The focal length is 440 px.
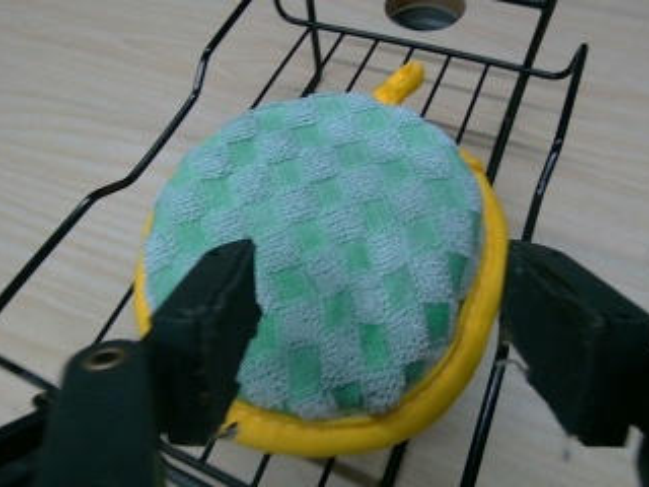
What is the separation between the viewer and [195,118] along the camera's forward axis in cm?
24.7

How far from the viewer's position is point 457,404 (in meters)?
0.161

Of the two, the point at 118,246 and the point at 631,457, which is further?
the point at 118,246

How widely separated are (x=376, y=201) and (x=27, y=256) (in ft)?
0.579

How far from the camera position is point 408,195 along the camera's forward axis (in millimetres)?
138

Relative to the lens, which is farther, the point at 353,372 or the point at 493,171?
the point at 493,171

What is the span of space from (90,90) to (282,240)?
20.5 cm

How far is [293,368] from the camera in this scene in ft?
0.407

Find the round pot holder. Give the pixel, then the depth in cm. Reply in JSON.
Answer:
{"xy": [319, 252], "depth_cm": 13.3}

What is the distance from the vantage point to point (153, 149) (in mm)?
200

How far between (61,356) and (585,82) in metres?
0.287

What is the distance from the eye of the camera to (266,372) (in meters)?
0.124

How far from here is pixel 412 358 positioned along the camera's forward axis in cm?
12.2

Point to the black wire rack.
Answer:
(218, 61)

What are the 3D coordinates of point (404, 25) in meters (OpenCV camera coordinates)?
(0.050, -0.136, 0.272)

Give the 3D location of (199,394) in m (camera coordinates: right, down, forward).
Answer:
(-0.019, 0.023, 0.067)

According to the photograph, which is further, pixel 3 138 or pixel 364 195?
pixel 3 138

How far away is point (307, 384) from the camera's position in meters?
0.123

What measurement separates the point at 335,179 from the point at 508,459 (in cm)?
11.4
